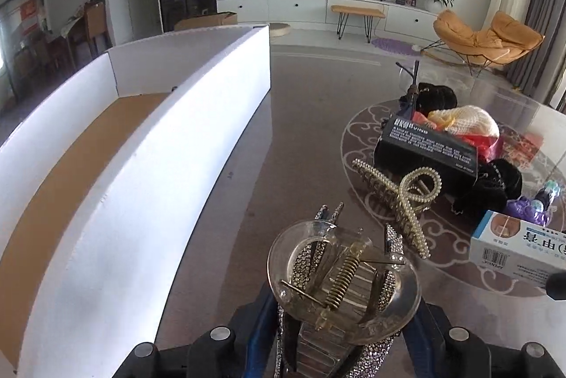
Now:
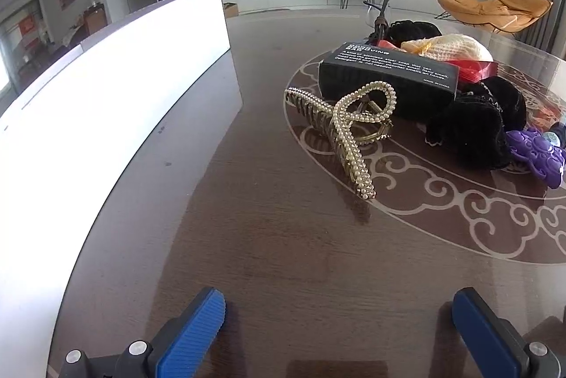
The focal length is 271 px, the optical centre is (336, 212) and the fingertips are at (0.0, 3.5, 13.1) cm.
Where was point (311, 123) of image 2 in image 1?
[372, 190]
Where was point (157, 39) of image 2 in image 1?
[225, 87]
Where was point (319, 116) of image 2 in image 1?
[381, 187]
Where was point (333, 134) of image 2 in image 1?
[398, 208]
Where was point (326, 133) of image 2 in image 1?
[388, 203]
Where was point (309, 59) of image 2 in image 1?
[352, 117]
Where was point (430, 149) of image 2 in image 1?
[454, 216]
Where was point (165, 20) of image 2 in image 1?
[229, 70]
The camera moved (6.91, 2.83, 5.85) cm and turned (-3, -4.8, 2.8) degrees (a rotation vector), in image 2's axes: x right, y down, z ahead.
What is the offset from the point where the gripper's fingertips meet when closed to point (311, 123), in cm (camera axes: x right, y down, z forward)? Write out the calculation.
Match in image 1: (372, 190)
Lens distortion: small
Corrected for the turn = (372, 190) rotated by (3, 4.8, -2.8) degrees = (394, 173)
Disparity in x = 394 - 311 = 83 px
Pixels from centre = 394 - 336 = 58 px
Depth = (focal length * move right - pixels from centre * move ahead) / disparity = (271 * 6.91 - 58 * 5.85) / 83 = (1872.61 - 339.3) / 83 = 1533.31 / 83 = 18.5 cm
Right of the camera: about -1.8 cm
Down from the camera: about -6.3 cm
From the fingertips = (right, down, depth) - fingertips = (-1.8, -6.3, 18.5) - (0.0, 3.5, 13.1) = (-1.8, -9.8, 5.4) cm
Between the fingers? no
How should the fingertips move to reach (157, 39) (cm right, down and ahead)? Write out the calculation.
Match in image 1: (225, 87)
Lens distortion: too large to triangulate
Estimated depth: about 16.5 cm
Right of the camera: about -16.0 cm
Down from the camera: about -15.5 cm
From the fingertips = (right, down, depth) - fingertips = (-16.0, -15.5, 16.5) - (0.0, 3.5, 13.1) = (-16.0, -19.0, 3.4) cm
Between the fingers? no
